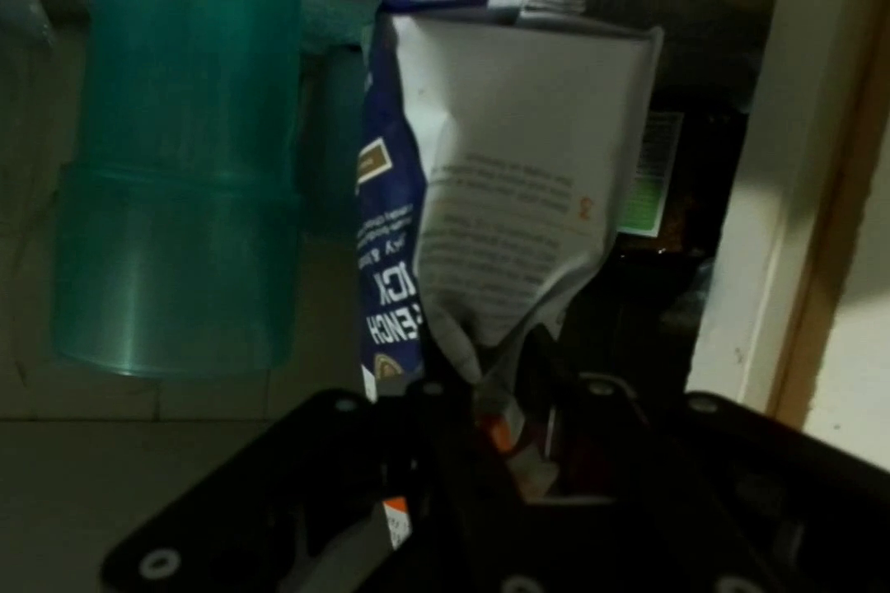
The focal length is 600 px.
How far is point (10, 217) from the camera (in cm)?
25.6
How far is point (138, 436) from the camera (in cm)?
42.1
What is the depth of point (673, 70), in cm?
28.7
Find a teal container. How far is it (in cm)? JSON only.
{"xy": [177, 196], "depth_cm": 19.8}
